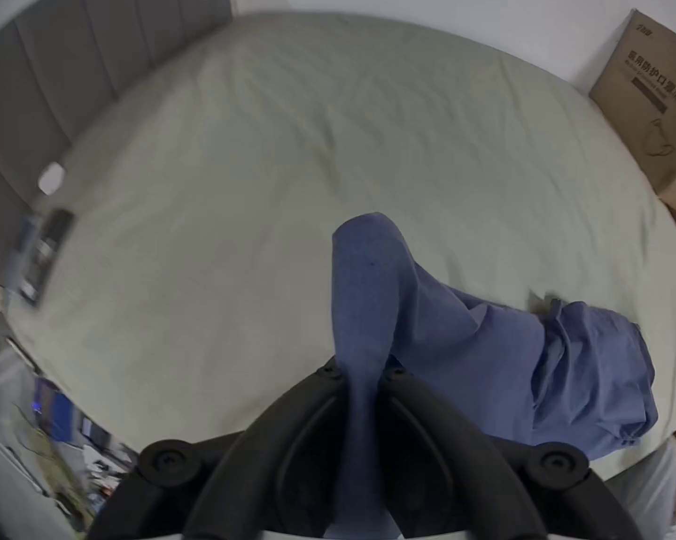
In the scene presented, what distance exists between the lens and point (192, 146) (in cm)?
32.2

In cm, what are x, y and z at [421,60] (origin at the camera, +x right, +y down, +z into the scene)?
(17.9, -47.0, 45.3)

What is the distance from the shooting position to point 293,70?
40.8cm

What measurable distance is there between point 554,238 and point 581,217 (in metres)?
0.09

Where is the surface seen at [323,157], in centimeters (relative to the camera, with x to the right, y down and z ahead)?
(-2.0, -13.7, 30.9)

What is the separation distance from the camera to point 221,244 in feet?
0.86

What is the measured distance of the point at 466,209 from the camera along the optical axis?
28.1cm

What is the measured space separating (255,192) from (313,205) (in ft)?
0.23

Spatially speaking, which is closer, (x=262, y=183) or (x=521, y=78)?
(x=262, y=183)

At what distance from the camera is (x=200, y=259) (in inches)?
10.06

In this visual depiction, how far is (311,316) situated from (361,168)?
0.601 ft

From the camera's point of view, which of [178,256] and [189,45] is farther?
[189,45]

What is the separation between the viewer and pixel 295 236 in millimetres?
266

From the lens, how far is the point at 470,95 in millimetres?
396

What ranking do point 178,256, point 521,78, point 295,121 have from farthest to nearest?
point 521,78
point 295,121
point 178,256

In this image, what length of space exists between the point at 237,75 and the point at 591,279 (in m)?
0.68

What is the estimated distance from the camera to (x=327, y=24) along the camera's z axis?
56.0cm

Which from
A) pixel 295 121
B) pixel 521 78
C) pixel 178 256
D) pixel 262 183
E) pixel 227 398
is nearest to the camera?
pixel 227 398

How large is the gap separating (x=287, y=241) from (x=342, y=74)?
36.0cm

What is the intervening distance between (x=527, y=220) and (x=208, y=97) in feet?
1.79

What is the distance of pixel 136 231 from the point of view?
0.27 meters

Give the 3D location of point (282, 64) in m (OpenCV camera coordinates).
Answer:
(-0.122, -0.402, 0.420)

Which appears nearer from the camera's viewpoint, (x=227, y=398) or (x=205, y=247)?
(x=227, y=398)
